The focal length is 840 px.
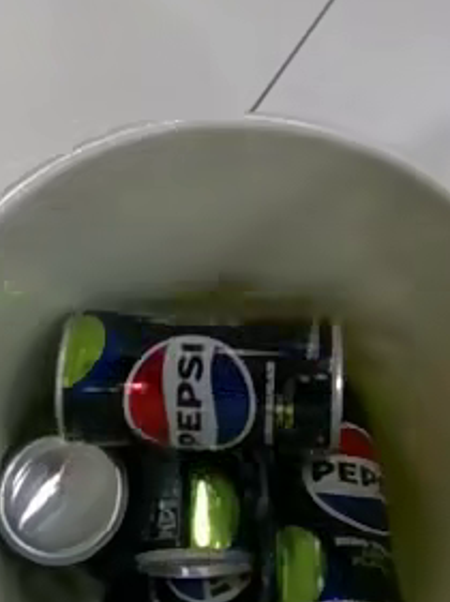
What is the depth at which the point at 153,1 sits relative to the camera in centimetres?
57.9

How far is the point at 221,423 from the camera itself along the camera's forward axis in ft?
0.978

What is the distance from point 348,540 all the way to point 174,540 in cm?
6.6

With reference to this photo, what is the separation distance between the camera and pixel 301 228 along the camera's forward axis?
312 millimetres

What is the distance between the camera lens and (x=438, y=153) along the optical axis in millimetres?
552

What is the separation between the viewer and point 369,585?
0.980ft

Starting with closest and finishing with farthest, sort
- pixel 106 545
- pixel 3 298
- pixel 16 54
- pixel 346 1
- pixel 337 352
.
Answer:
1. pixel 3 298
2. pixel 337 352
3. pixel 106 545
4. pixel 16 54
5. pixel 346 1

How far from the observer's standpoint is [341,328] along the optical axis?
35.0 cm

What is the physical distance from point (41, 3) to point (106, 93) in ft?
0.288

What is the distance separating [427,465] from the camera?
0.342m

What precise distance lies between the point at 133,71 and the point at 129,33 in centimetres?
3.4

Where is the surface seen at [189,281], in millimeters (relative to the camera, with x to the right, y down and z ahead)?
(-14, -8, 344)

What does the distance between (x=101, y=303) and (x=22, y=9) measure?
31.3 cm

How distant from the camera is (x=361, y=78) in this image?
0.568 m

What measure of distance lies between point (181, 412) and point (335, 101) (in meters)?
0.326

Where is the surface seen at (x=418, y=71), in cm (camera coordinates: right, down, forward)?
(13.6, -16.1, 57.7)

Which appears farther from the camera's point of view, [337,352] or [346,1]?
[346,1]

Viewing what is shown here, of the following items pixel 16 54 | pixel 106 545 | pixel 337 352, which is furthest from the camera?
pixel 16 54

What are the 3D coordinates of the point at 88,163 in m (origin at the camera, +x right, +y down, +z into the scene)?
(-0.043, -0.044, 0.265)

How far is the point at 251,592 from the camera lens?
32.6cm

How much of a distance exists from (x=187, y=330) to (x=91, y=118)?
0.868ft

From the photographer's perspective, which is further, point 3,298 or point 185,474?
point 185,474

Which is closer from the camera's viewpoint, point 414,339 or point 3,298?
point 3,298
